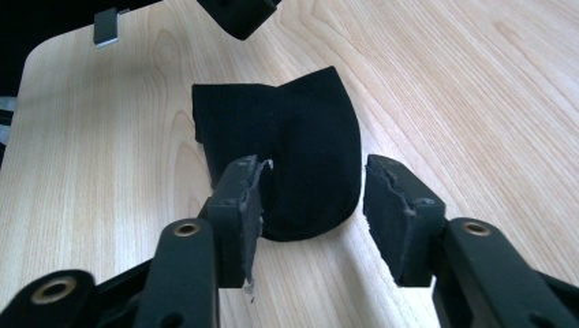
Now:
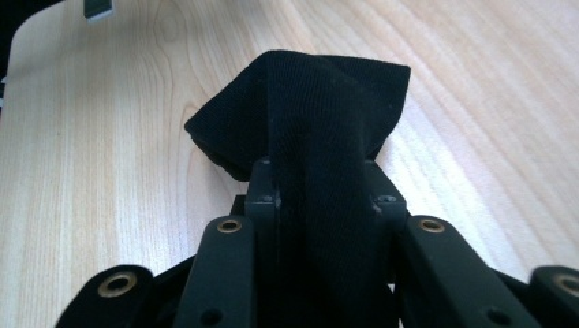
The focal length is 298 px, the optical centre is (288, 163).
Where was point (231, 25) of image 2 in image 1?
[217, 53]
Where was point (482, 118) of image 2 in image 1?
[401, 122]
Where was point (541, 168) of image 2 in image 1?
[439, 156]
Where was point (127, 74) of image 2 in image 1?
[128, 88]
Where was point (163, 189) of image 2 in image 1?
[155, 175]
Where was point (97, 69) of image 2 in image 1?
[102, 83]
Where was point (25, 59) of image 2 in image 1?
[38, 75]
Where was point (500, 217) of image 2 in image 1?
hidden
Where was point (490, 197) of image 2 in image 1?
hidden
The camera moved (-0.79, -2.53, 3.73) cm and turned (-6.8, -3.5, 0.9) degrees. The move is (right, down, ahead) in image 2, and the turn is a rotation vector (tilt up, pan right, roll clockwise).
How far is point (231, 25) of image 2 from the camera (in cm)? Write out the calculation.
In image 1: (217, 53)
Lens distortion: small
Without the rotation = (217, 53) rotated by (6.8, 3.5, -0.9) degrees = (231, 14)
Disparity in y = 14 - 25 = -11 px
Pixels from centre = 14 - 163 = -149 px
Depth = (focal length * move down - pixels from centre * move ahead) / disparity = (298 * (-2.53) - (-149) * 3.73) / (-11) = (-753.94 - (-555.77)) / (-11) = -198.17 / (-11) = 18.0 cm
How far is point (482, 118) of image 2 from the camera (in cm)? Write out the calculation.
In image 1: (401, 122)
Lens distortion: small
Without the rotation = (401, 122) rotated by (6.8, 3.5, -0.9) degrees = (424, 82)
Disparity in x = 424 - 482 = -58 px
Pixels from centre = 424 - 288 = 136 px
Depth = (focal length * move right - pixels from centre * move ahead) / disparity = (298 * (-0.79) - 136 * 3.73) / (-58) = (-235.42 - 507.28) / (-58) = -742.7 / (-58) = 12.8 cm
